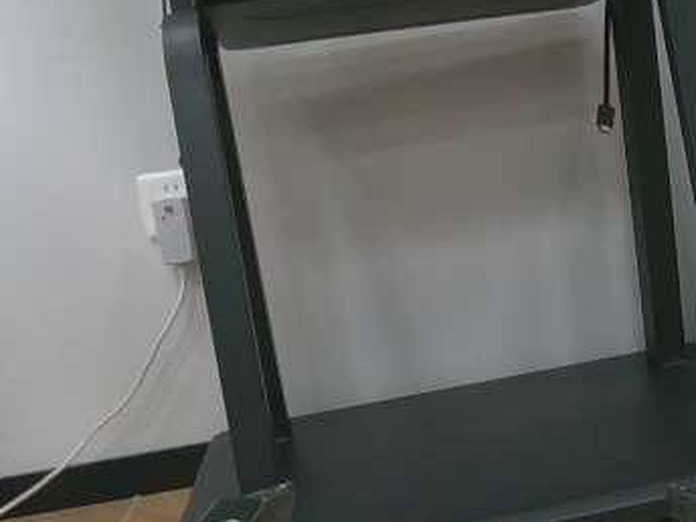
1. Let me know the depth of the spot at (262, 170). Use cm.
108.2 cm
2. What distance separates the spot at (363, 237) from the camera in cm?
109.1 cm
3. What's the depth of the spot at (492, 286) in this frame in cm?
109.8 cm
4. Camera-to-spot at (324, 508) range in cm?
76.3 cm
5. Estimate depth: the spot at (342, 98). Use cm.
107.1 cm
